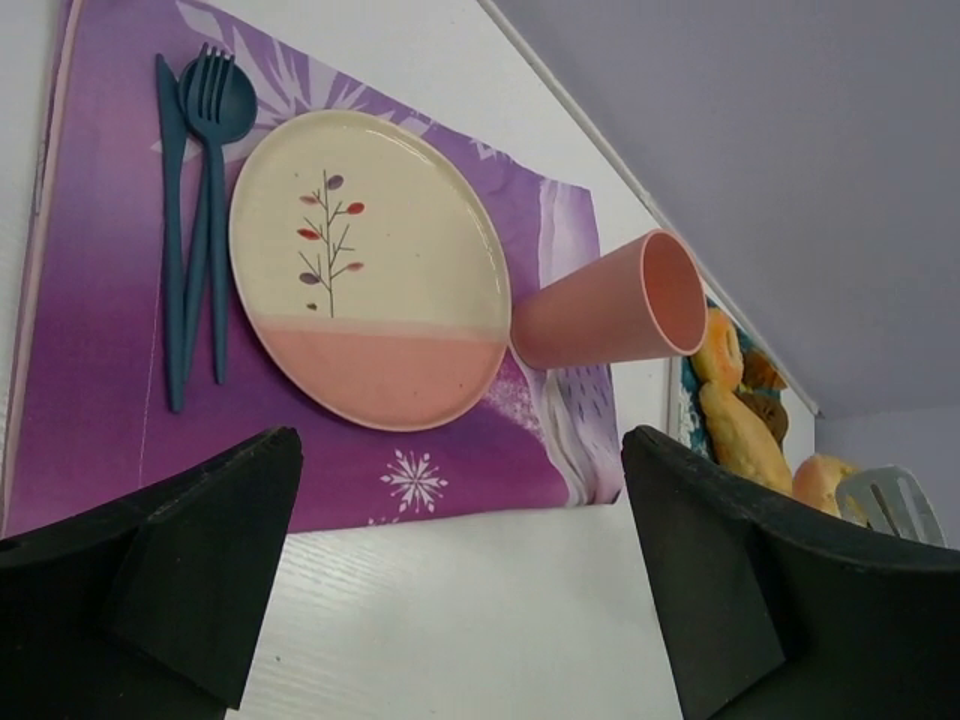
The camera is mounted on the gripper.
* **the orange-pink cup lateral side:** Right.
